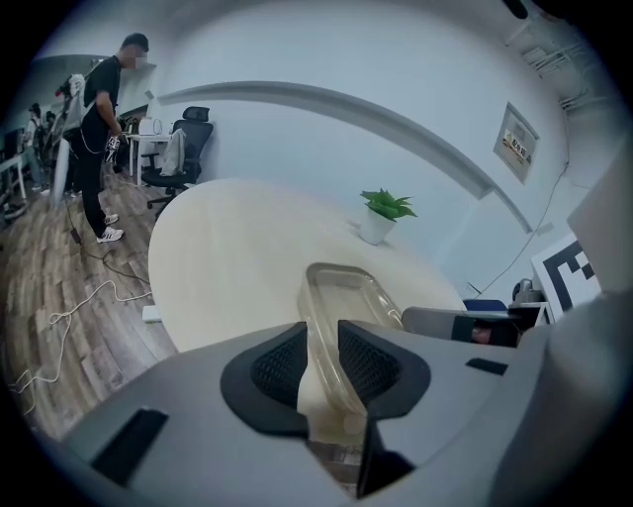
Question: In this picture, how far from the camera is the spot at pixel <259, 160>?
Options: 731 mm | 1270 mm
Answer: 1270 mm

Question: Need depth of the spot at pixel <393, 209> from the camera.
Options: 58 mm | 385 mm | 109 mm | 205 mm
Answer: 385 mm

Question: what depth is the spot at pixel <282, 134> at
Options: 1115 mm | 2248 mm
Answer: 1115 mm

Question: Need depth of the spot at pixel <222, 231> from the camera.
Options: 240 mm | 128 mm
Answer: 240 mm

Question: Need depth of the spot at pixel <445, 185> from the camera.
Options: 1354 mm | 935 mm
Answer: 935 mm

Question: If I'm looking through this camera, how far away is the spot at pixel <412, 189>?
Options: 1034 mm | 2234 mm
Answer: 1034 mm

